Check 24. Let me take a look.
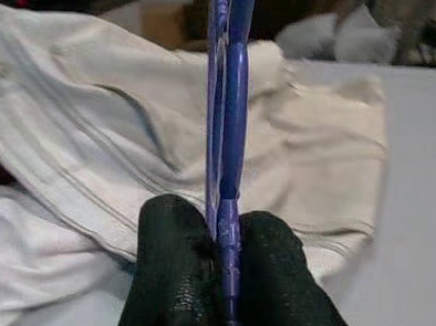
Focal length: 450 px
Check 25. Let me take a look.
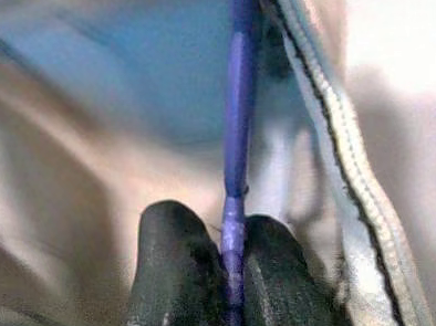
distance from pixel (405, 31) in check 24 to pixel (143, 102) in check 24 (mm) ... 1119
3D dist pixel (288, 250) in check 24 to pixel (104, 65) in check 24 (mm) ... 318
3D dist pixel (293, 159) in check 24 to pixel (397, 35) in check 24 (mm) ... 994
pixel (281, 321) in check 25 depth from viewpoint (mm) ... 65
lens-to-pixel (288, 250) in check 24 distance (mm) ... 77
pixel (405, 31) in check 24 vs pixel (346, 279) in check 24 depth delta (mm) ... 971
